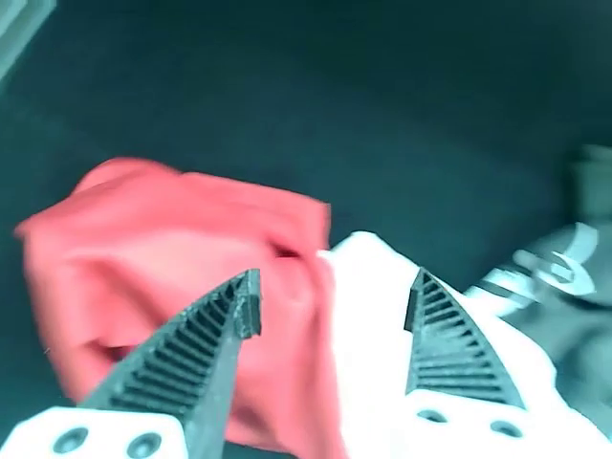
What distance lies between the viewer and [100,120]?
39.1cm

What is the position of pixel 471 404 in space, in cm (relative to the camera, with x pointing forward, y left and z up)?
(7.9, -3.2, -3.2)

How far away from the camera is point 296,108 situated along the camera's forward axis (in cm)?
37.3

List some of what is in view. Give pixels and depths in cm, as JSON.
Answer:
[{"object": "white cloth", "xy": [373, 326], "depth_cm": 30.4}]

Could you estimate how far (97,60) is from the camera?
1.347 ft

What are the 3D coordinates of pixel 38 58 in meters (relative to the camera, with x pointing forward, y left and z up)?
(0.419, 0.247, 0.159)

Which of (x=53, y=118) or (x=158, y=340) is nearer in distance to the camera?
(x=158, y=340)

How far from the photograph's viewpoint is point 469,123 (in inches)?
13.72

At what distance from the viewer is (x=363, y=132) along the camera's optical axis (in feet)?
1.178

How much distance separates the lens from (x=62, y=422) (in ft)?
0.237

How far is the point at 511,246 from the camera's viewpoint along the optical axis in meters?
0.316

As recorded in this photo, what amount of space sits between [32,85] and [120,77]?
8.6 centimetres

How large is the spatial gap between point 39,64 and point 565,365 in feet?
1.652

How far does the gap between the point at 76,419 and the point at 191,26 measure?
406 millimetres

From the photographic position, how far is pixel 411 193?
33.9 centimetres

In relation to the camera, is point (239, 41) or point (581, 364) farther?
point (239, 41)

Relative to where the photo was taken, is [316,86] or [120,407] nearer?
[120,407]

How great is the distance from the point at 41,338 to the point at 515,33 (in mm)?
455
